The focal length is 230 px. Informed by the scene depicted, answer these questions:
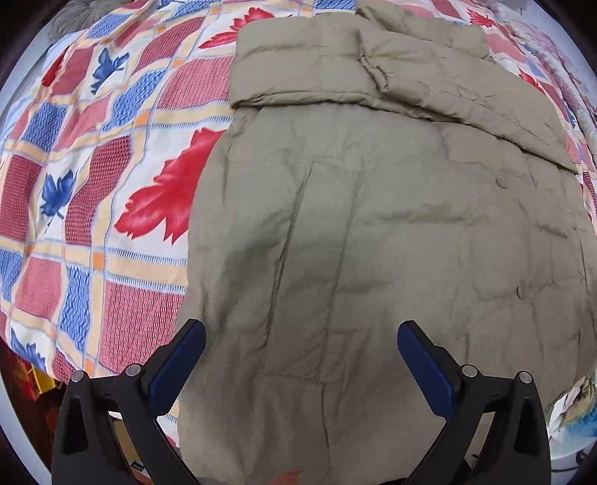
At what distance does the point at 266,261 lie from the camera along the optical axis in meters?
0.147

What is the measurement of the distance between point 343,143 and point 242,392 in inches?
7.46

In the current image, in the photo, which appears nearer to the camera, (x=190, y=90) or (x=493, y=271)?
(x=493, y=271)

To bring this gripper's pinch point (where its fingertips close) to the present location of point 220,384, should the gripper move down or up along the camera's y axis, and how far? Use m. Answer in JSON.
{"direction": "down", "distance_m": 0.049}

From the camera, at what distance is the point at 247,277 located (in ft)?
0.474

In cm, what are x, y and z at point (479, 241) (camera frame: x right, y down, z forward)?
(13.7, -1.0, 13.7)

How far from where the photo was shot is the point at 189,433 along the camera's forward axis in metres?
0.111

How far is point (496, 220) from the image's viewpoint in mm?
139

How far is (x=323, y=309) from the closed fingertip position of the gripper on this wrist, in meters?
0.019

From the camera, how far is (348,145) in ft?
0.522

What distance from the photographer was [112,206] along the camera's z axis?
0.582 feet

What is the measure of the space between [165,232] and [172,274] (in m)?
0.039

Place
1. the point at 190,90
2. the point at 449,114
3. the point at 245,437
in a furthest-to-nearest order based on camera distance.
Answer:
1. the point at 190,90
2. the point at 449,114
3. the point at 245,437

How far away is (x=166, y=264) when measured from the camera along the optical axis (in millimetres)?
178

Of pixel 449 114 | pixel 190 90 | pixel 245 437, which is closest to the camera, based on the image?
pixel 245 437

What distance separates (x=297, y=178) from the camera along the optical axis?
154 millimetres

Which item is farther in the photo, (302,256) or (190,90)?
(190,90)

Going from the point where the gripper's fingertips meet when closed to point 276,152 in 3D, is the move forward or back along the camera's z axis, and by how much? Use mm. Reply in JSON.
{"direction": "forward", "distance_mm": 27}

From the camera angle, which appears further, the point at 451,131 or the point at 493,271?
the point at 451,131

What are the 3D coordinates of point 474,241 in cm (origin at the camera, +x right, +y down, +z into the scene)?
(13.0, -1.0, 13.7)

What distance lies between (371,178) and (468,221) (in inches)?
3.26

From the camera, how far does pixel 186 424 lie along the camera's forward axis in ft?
0.372

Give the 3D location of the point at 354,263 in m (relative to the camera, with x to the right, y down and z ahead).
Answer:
(0.035, 0.005, 0.146)

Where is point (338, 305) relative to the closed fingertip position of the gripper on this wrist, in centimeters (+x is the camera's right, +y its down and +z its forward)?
(2.4, -0.3, 1.2)

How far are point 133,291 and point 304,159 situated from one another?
0.188 m

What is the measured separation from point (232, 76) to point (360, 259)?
206mm

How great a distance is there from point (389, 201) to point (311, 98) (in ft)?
0.359
